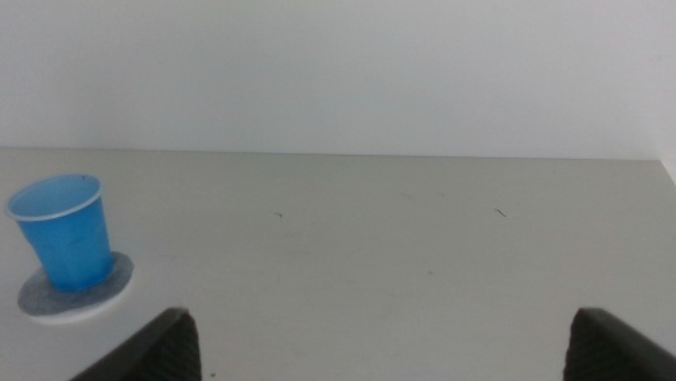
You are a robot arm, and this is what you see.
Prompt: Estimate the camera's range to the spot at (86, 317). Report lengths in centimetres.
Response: 45.1 cm

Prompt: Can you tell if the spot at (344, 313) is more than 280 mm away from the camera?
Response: Yes

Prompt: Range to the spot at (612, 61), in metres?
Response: 0.595 m

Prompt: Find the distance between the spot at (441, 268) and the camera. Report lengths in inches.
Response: 19.7 in

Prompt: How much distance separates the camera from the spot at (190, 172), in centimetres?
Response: 66.7 cm

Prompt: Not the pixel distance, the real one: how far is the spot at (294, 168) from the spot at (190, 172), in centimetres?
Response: 11.3 cm

